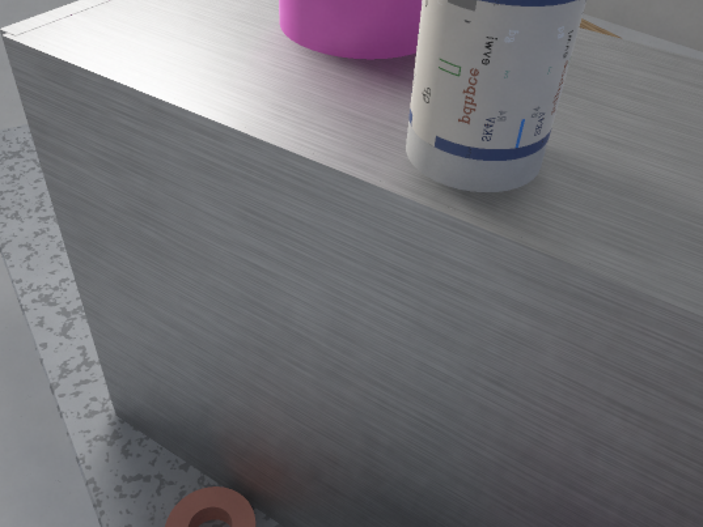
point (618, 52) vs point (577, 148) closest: point (577, 148)
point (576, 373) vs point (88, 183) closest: point (576, 373)
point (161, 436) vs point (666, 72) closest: point (666, 72)
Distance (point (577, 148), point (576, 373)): 0.10 metres
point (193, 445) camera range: 0.53 metres
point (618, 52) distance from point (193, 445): 0.40 metres
